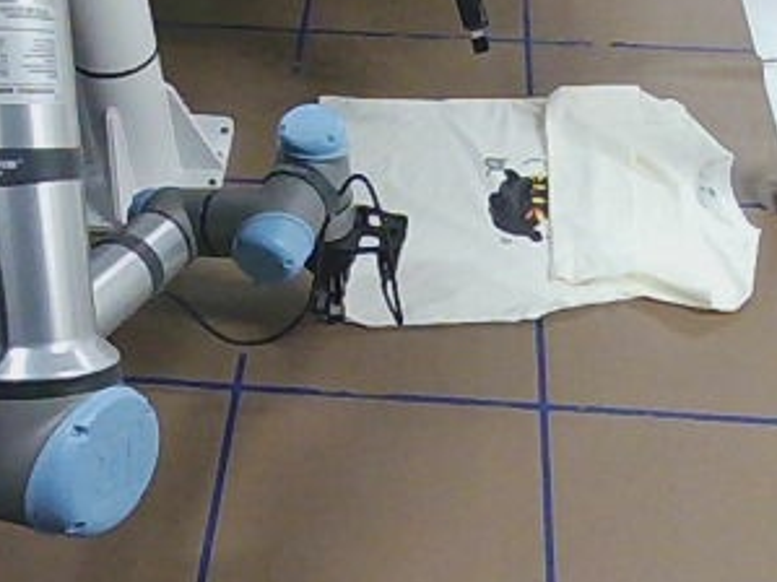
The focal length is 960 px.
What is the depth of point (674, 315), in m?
1.326
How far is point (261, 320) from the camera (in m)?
1.317
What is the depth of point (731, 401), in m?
1.241
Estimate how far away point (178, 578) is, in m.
1.098
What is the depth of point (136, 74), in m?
1.294
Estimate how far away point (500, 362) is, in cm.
127.5
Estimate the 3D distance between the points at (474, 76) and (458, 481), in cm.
81.0
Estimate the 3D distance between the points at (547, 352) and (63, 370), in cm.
76.3
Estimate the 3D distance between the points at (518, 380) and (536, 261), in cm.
21.6
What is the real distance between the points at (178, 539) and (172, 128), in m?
0.632
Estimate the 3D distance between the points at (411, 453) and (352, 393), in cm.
12.0
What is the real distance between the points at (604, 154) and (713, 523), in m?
0.653
